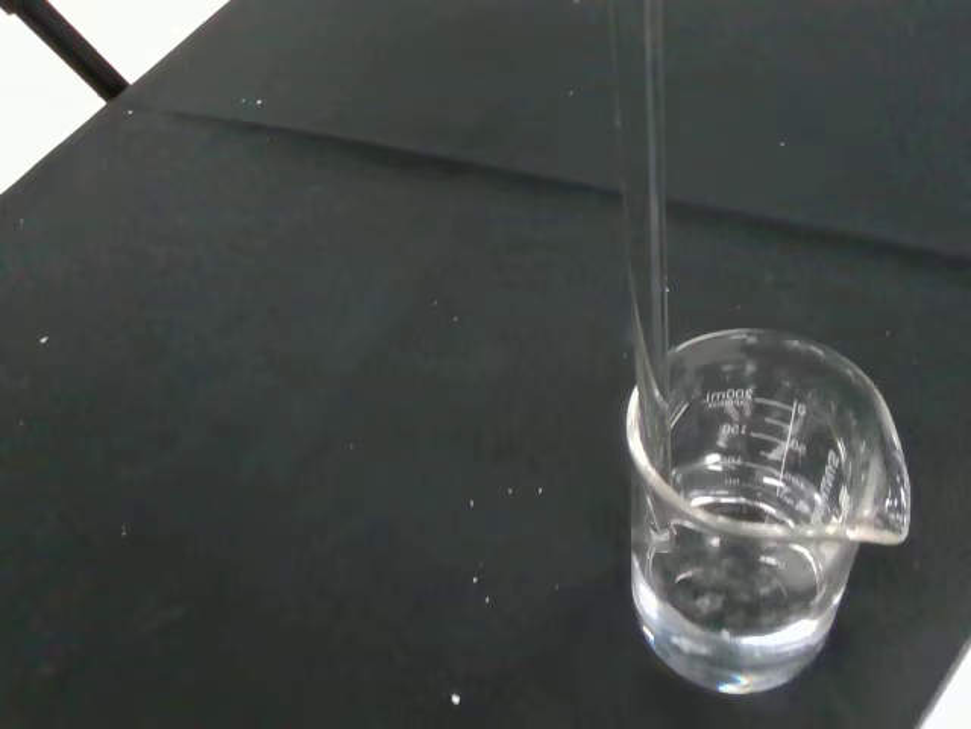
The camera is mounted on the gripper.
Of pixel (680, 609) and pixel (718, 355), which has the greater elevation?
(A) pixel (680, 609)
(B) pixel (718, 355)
B
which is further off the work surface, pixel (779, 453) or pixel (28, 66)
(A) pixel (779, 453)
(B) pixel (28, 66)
A
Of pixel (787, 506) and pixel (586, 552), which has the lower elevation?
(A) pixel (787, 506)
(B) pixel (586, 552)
B
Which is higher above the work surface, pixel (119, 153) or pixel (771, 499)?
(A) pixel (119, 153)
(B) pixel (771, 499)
B
